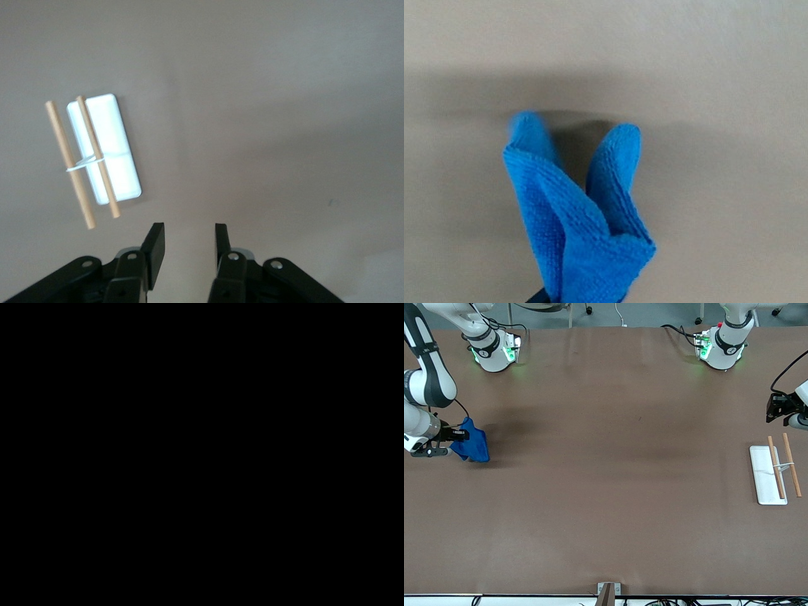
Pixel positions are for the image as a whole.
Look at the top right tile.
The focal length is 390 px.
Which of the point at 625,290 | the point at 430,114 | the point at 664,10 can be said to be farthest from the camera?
the point at 430,114

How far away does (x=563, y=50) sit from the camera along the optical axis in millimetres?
242

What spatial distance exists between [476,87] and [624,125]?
0.100m

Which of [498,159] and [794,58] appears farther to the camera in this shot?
[498,159]

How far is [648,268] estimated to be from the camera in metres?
0.284

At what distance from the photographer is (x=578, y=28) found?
0.779 ft

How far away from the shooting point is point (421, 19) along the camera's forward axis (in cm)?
23.9

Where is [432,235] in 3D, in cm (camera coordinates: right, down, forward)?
(-12.9, 6.2, 28.3)

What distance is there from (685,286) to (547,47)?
0.643ft

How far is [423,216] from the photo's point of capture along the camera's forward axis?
27.9 centimetres

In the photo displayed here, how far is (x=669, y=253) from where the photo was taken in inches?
11.02

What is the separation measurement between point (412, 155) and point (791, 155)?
25.6cm

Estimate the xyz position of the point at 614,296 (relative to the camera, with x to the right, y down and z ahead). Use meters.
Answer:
(0.003, 0.052, 0.138)

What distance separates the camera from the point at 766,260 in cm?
27.9

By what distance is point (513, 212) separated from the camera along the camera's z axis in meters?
0.275

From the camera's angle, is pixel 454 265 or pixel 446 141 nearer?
pixel 446 141

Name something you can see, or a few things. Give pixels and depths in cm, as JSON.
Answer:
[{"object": "towel", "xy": [571, 246], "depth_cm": 13.8}]

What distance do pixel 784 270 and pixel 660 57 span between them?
6.97 inches
